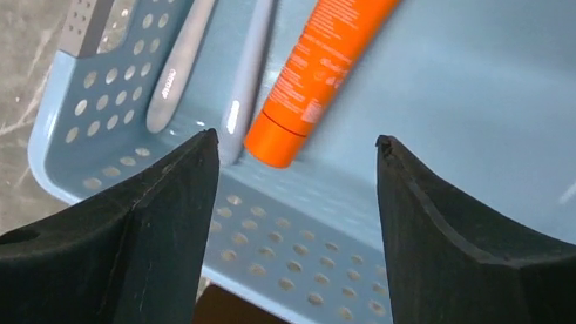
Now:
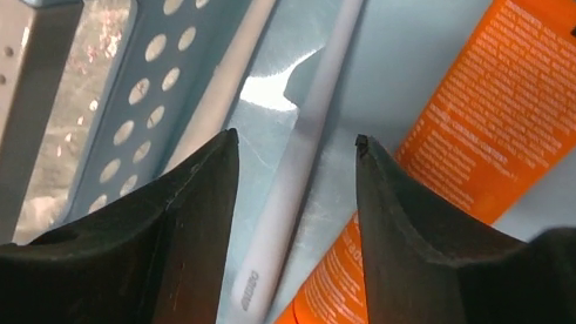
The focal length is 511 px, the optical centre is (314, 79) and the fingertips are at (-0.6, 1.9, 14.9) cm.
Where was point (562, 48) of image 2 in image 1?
out of view
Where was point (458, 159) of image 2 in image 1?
out of view
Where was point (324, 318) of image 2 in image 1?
[281, 102]
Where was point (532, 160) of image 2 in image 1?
out of view
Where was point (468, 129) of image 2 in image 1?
out of view
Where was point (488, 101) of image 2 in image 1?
out of view
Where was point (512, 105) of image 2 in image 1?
out of view
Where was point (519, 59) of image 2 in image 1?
out of view
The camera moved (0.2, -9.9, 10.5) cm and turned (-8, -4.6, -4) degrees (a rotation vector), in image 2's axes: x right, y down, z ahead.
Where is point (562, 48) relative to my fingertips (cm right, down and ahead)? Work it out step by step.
In image 1: out of view, so can't triangulate
Depth by eye ≈ 13.6 cm
Right of the camera = (x - centre x) · depth / focal length = (562 - 314) · 13.6 / 511 = 6.6 cm
Down from the camera = (y - centre y) · depth / focal length = (48 - 79) · 13.6 / 511 = -0.8 cm
Offset = (right, down, depth) - fingertips = (6.6, -0.8, 13.6) - (-0.6, 1.9, 14.9) = (7.2, -2.7, -1.3) cm
Would the fingertips close on that exact spot? no
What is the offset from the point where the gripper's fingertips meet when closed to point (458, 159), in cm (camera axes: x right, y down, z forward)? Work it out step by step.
In image 1: out of view, so can't triangulate
Depth by eye ≈ 14.3 cm
Right of the camera = (x - centre x) · depth / focal length = (458 - 314) · 14.3 / 511 = 4.0 cm
Down from the camera = (y - centre y) · depth / focal length = (159 - 79) · 14.3 / 511 = 2.2 cm
Offset = (right, down, depth) - fingertips = (4.0, 2.2, 14.3) - (-0.6, 1.9, 14.9) = (4.6, 0.3, -0.6) cm
Would the fingertips close on that exact spot? maybe
